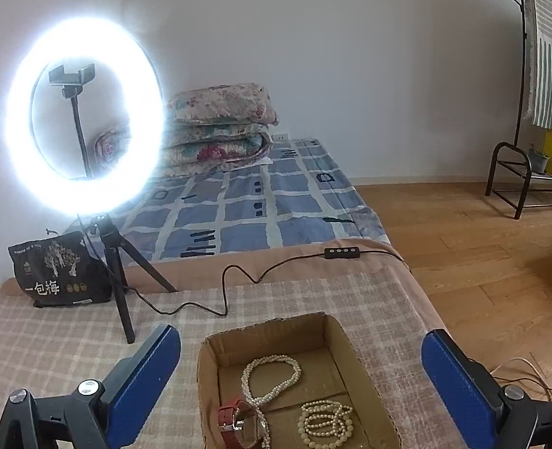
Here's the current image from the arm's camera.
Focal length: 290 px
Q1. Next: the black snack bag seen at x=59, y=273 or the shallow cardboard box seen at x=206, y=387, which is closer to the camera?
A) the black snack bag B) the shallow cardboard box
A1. B)

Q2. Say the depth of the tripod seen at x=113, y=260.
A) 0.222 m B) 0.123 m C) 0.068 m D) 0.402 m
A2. D)

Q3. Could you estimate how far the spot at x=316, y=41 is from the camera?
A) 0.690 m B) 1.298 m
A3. B)

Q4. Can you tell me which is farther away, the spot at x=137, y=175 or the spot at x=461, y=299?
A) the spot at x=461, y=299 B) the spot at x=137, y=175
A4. A)

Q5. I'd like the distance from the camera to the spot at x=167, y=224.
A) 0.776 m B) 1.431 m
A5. A)

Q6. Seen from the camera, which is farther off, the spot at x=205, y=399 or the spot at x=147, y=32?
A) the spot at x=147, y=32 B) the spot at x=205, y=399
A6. A)

